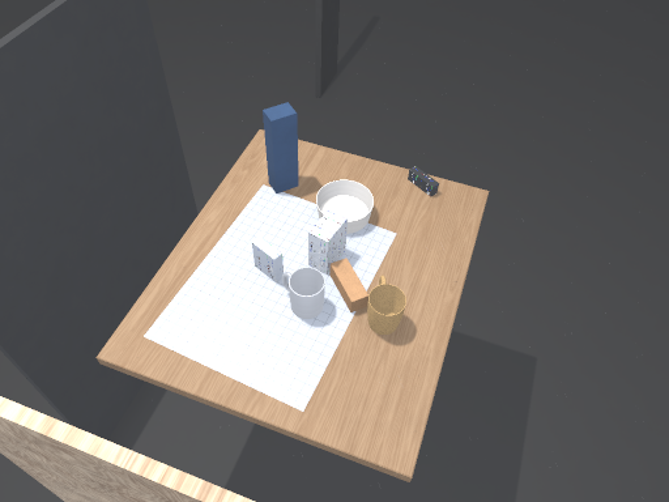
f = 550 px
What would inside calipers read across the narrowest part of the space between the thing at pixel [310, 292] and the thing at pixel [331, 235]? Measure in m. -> 0.054
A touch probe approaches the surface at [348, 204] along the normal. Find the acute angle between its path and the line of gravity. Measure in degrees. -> 0
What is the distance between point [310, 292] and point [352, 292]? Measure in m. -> 0.098
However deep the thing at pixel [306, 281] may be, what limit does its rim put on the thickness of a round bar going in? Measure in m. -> 0.068
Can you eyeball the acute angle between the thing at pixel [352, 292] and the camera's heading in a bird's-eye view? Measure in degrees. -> 27
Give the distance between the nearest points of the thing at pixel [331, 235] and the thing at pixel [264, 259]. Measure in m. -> 0.063
